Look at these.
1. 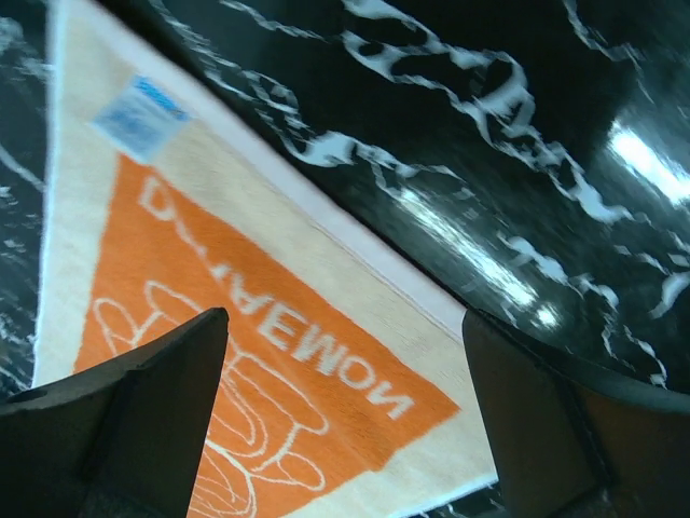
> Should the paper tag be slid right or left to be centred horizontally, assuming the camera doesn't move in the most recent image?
right
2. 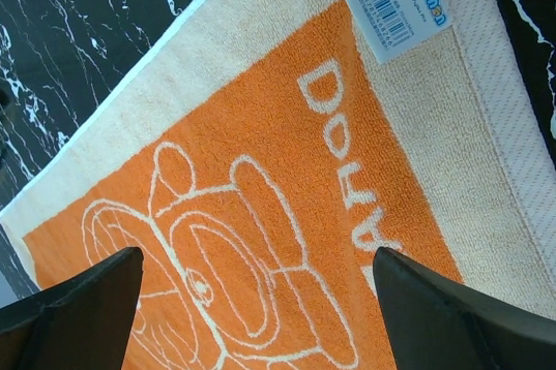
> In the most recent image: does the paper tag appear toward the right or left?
right
